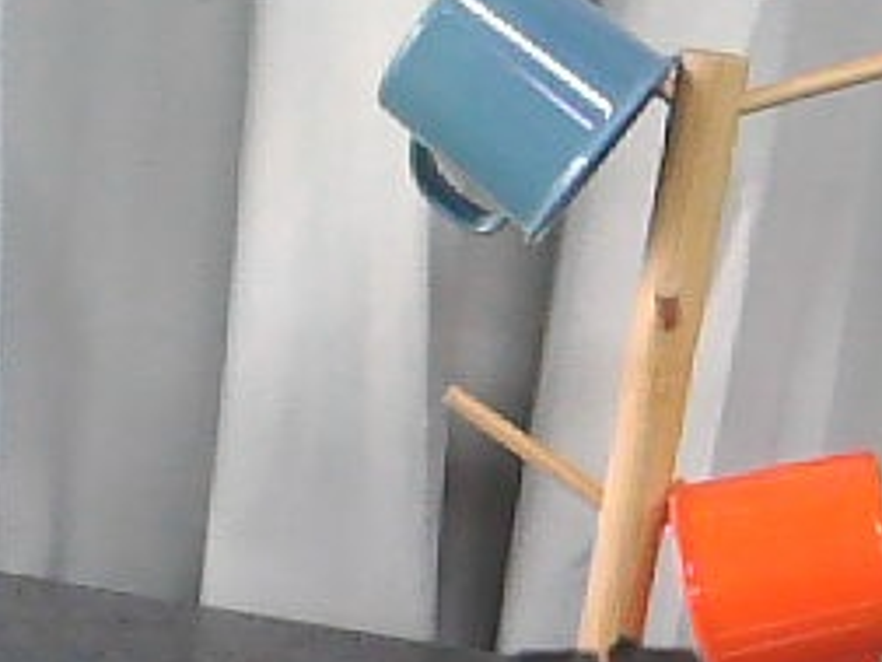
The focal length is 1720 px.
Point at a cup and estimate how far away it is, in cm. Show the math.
Location: (512, 82)
Edge pixels: (417, 21), (596, 166)
Size in the image = sqrt((596 - 417)^2 + (166 - 21)^2) = 230 px
Real size ≈ 6.9 cm
Distance = focal length * real size / size in the image = 1720 * 6.9 / 230 = 51.6 cm
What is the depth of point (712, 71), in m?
0.513
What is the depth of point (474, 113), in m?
0.511
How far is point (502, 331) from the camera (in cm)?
74.7
